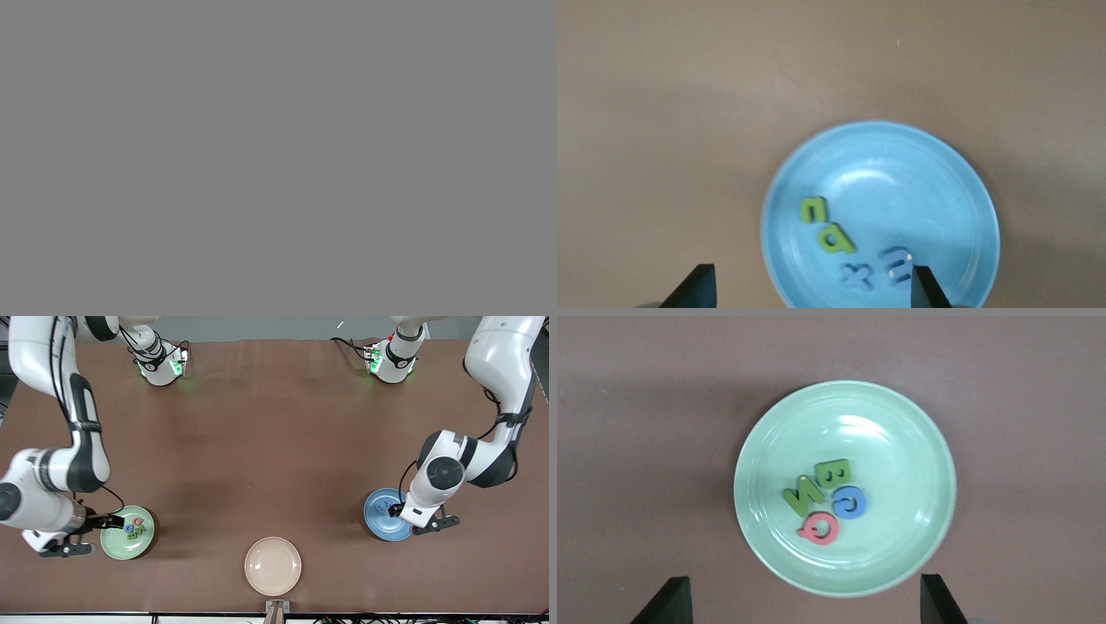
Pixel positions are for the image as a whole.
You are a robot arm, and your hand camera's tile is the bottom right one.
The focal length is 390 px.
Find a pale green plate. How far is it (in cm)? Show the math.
Pixel: (909, 449)
Endpoints: (734, 489), (956, 489)
Apparent size = 956 − 734 = 222 px
True size ≈ 20.0 cm
Distance from the camera = focal length × true size / apparent size = 390 × 20.0 / 222 = 35.1 cm
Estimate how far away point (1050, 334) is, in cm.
35.7
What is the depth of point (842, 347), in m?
0.353
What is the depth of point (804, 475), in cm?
35.9
